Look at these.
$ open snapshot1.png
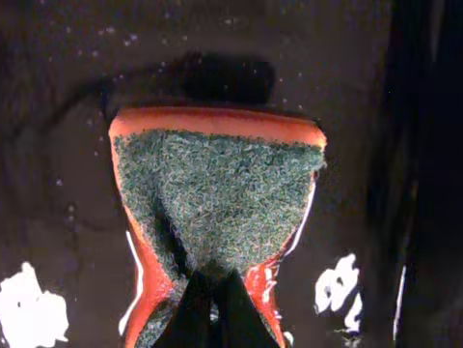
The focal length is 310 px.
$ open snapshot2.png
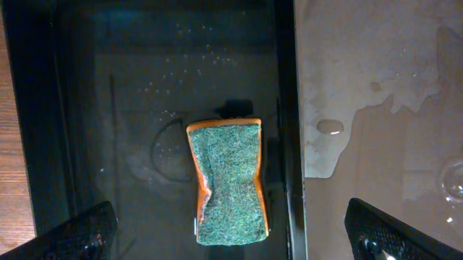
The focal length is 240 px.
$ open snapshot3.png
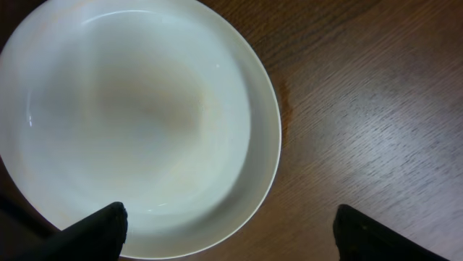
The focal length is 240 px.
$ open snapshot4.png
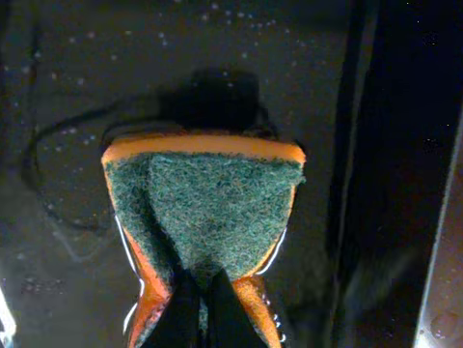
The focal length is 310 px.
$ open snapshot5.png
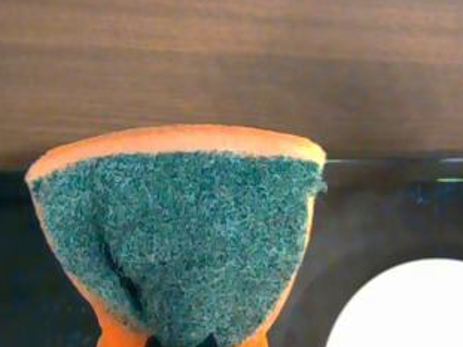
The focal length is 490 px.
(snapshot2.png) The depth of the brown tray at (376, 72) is 18.9 centimeters.
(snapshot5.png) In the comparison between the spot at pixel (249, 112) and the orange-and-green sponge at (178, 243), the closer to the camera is the orange-and-green sponge at (178, 243).
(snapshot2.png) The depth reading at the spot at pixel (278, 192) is 19.6 centimeters.
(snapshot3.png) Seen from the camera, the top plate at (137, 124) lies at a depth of 18.0 centimeters.
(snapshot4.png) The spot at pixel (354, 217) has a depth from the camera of 11.1 centimeters.
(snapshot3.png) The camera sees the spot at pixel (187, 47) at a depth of 16.5 centimeters.
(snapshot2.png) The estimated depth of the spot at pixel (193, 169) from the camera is 19.5 centimeters.
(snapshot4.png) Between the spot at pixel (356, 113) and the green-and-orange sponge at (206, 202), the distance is 5.9 centimeters.
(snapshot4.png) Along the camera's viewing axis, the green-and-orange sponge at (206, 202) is 9.1 centimeters out.
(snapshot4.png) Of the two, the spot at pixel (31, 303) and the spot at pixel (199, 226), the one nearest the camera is the spot at pixel (199, 226).
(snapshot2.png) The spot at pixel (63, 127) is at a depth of 18.9 centimeters.
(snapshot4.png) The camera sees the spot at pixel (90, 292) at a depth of 11.4 centimeters.
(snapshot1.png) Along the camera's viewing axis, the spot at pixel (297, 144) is 9.1 centimeters out.
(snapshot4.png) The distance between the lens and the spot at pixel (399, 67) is 9.0 centimeters.
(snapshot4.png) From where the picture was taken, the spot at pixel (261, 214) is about 9.4 centimeters away.
